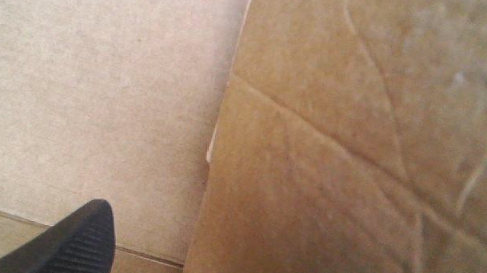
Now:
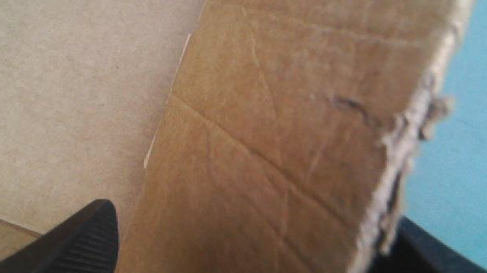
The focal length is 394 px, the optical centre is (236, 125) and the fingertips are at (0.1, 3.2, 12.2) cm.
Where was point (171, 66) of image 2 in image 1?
[222, 37]
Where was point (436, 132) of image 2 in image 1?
out of view
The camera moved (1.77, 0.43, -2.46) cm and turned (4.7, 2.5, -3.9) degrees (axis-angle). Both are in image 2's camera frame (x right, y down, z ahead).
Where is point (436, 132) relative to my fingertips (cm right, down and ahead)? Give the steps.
In image 1: out of view, so can't triangulate
Estimated depth ≈ 18.1 cm
Right of the camera = (x - centre x) · depth / focal length = (436 - 236) · 18.1 / 394 = 9.2 cm
Down from the camera = (y - centre y) · depth / focal length = (132 - 125) · 18.1 / 394 = 0.3 cm
Offset = (right, down, depth) - fingertips = (9.2, 0.3, 18.1) - (0.1, 3.2, 12.2) = (9.1, -2.9, 5.9) cm
Between the fingers? no
